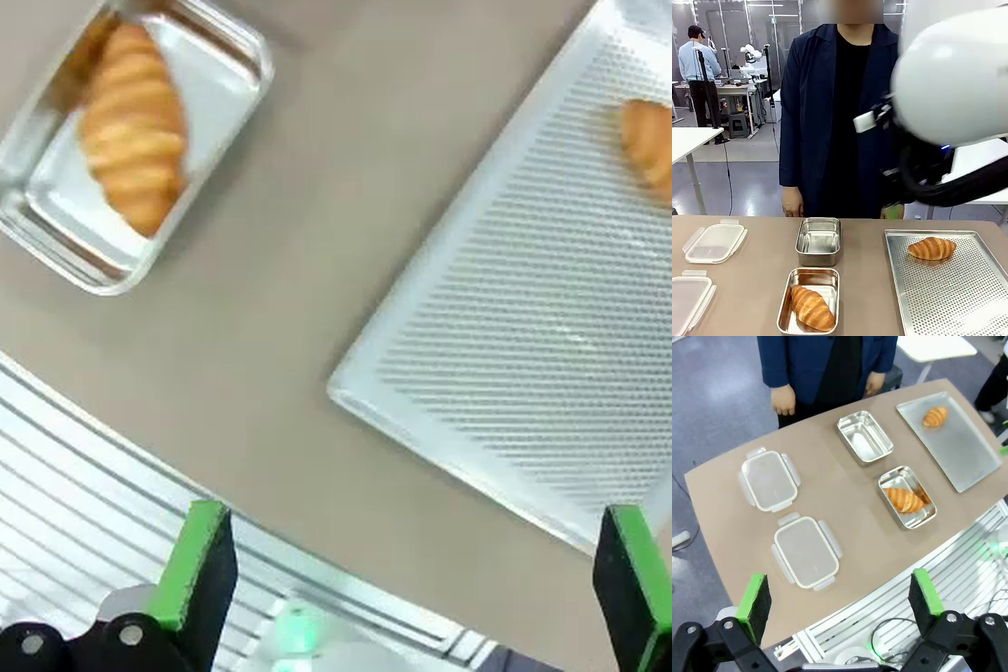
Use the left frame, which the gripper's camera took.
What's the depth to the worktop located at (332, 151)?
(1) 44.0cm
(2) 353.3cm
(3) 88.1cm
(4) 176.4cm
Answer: (1) 44.0cm
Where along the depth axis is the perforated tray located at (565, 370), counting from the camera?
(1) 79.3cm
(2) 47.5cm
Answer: (2) 47.5cm
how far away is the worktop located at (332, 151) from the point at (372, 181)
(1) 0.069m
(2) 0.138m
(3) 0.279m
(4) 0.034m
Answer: (4) 0.034m
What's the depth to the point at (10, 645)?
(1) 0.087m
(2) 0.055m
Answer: (1) 0.087m
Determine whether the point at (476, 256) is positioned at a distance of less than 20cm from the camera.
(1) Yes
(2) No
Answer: (2) No
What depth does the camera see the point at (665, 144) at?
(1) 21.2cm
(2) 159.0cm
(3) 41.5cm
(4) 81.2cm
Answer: (3) 41.5cm
